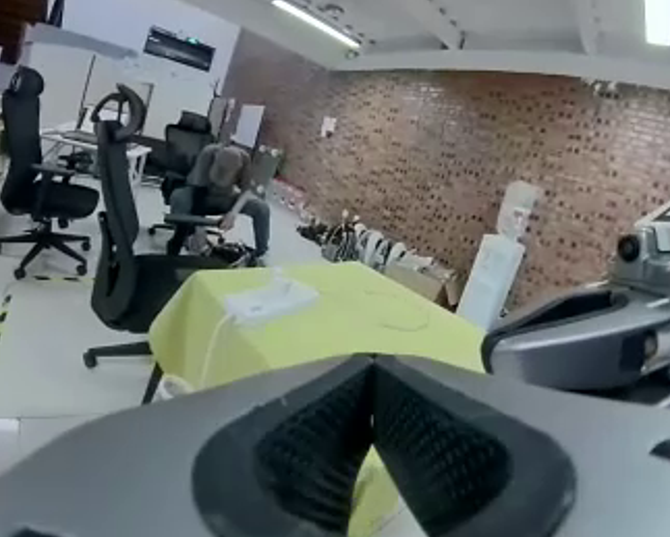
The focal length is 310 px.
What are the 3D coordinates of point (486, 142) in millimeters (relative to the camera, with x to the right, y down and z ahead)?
(1498, -1219, 2695)

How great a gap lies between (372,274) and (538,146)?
2373 mm

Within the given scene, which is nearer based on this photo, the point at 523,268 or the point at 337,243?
the point at 523,268

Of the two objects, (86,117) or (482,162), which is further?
(482,162)

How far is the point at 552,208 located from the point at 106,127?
297.3 cm

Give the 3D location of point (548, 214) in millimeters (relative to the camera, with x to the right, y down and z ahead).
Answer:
(1844, -409, 2323)

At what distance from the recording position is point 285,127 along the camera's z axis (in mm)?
5374

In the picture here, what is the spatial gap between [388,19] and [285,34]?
1.527m

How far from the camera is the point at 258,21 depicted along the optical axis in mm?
3318

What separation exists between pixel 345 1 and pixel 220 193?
9.048 ft

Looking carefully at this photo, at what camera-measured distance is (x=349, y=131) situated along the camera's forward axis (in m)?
4.134

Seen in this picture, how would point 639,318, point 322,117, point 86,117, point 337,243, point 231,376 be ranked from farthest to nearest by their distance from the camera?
point 322,117 > point 337,243 > point 86,117 > point 231,376 > point 639,318

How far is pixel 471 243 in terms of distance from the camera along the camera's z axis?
9.503ft

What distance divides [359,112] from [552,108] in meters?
2.558

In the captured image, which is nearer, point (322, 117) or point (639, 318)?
point (639, 318)

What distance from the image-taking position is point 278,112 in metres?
5.549

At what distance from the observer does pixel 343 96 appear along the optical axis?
4.217 metres

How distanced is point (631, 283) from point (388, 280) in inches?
35.43

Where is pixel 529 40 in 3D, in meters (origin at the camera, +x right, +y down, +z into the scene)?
(1.914, -2.185, 2.197)

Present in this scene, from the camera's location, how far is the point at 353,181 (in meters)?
4.102

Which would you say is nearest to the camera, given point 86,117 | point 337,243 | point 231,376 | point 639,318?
point 639,318

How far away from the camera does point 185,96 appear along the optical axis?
402.1cm

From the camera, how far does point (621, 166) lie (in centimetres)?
182.0
